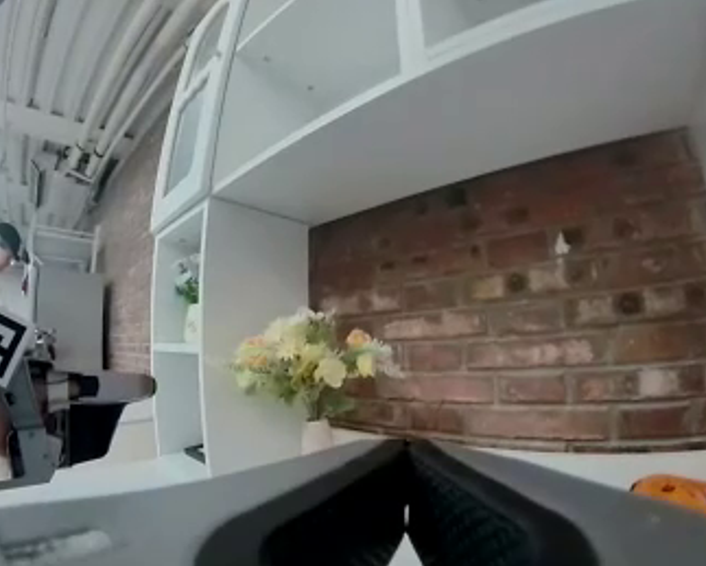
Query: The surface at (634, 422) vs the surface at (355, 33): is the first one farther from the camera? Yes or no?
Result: no
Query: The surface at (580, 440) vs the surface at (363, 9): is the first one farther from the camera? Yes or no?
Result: no
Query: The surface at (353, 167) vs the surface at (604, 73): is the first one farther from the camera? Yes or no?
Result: yes
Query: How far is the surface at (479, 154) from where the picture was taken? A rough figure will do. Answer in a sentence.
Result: The surface at (479, 154) sits 0.41 meters from the camera.
